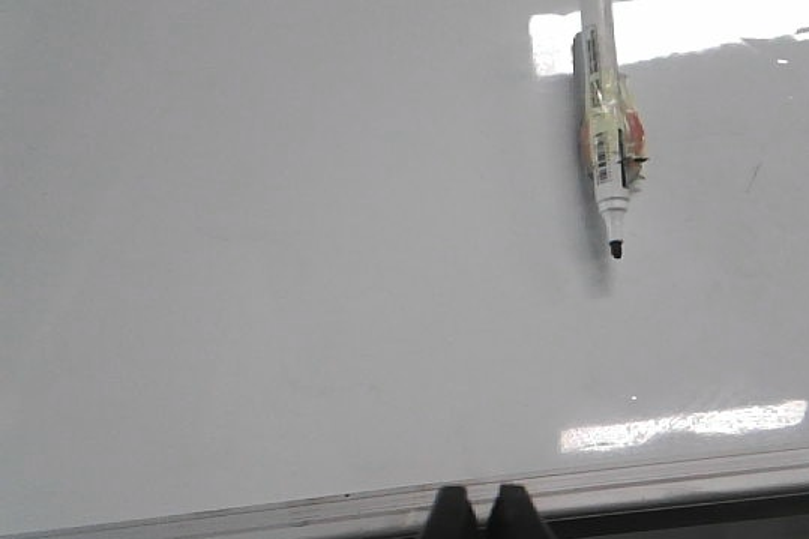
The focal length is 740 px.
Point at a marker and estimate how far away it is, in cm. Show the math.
Pixel: (611, 129)
Edges: (581, 130), (641, 124)
Size in pixels = sqrt((641 - 581)^2 + (130 - 124)^2) = 60 px
Actual size ≈ 2.9 cm
Depth = focal length * actual size / size in pixels = 740 * 2.9 / 60 = 35.8 cm
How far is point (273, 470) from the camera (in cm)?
32.6
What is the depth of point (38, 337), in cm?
34.3
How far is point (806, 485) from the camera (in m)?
0.314
